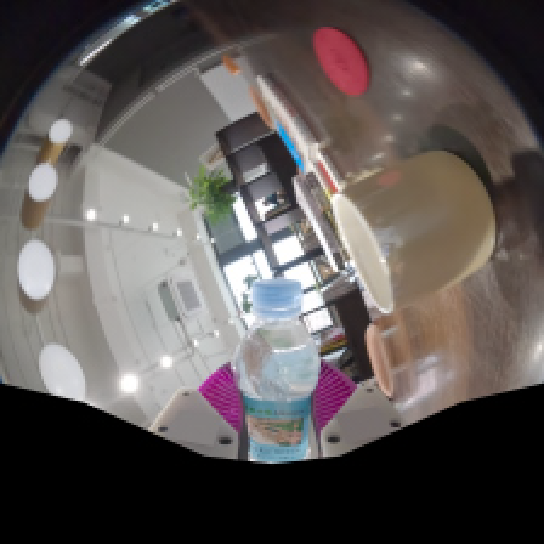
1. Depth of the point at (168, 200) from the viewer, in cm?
549.0
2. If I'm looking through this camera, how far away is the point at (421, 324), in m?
0.323
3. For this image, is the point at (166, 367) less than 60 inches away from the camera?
no
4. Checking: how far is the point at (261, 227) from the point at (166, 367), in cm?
338.5
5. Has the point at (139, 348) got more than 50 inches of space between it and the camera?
yes
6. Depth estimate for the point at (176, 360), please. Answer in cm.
374.7
